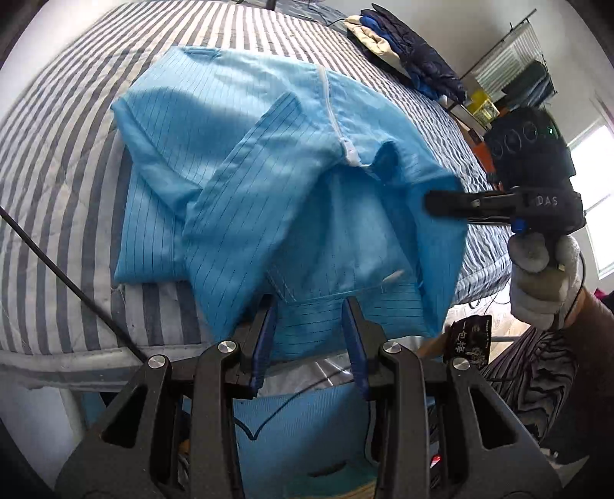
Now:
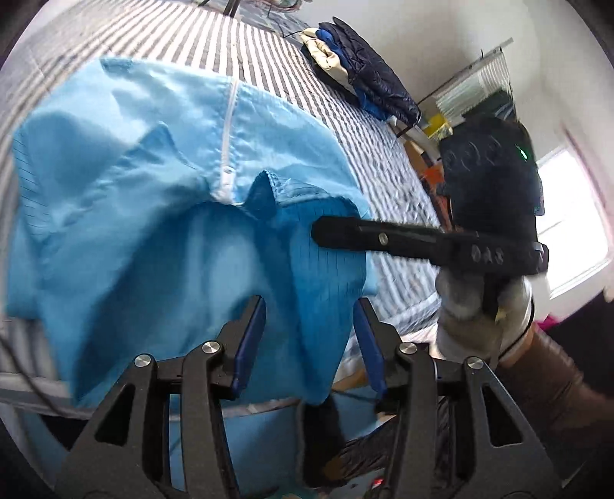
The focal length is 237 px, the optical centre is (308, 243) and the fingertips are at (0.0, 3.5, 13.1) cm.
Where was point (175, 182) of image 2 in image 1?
[323, 146]
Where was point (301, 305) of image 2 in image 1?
[421, 252]
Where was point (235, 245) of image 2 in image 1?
[365, 200]
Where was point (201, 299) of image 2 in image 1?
[347, 247]
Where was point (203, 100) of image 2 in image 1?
[302, 83]
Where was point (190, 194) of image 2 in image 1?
[332, 156]
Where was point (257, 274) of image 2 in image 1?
[386, 225]
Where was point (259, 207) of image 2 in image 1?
[382, 169]
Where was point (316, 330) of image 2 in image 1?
[435, 272]
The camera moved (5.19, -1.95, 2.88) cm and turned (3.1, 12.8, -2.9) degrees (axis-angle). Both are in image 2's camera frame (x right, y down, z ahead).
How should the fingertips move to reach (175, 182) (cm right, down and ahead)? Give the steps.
In image 1: (323, 146)
Lens distortion: too large to triangulate
Depth by eye ≈ 11.2 cm
Right of the camera ≈ -7.3 cm
Down from the camera ≈ -3.3 cm
From the fingertips = (right, down, depth) - fingertips = (-7.3, -3.3, 11.2) - (0.0, 3.5, 13.1) = (-7.3, -6.8, -1.9) cm
Between the fingers? no
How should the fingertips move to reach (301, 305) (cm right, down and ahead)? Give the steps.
In image 1: (421, 252)
Lens distortion: too large to triangulate
Depth by eye ≈ 14.3 cm
Right of the camera ≈ -0.5 cm
Down from the camera ≈ 3.9 cm
From the fingertips = (right, down, depth) - fingertips = (-0.5, 3.9, 14.3) - (0.0, 3.5, 13.1) = (-0.5, 0.4, 1.2) cm
Between the fingers? maybe
